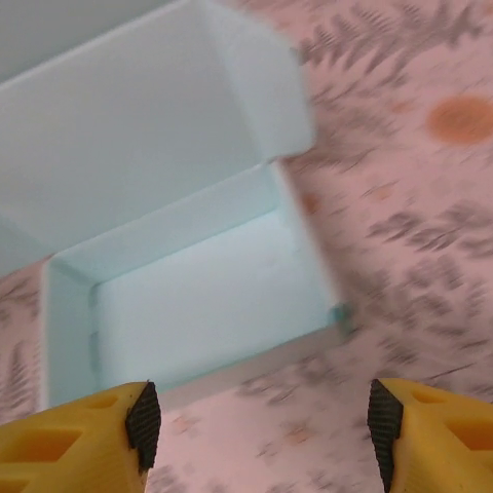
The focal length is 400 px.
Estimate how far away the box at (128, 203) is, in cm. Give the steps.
Actual span ≈ 17.4 cm
Edges: (70, 50), (202, 394)
Apparent span = √((202 − 70)² + (394 − 50)²) = 368 px
Depth = focal length × actual span / apparent span = 400 × 17.4 / 368 = 18.9 cm
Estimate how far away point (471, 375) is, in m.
0.19
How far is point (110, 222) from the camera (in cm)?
23.4
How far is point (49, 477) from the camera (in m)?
0.06
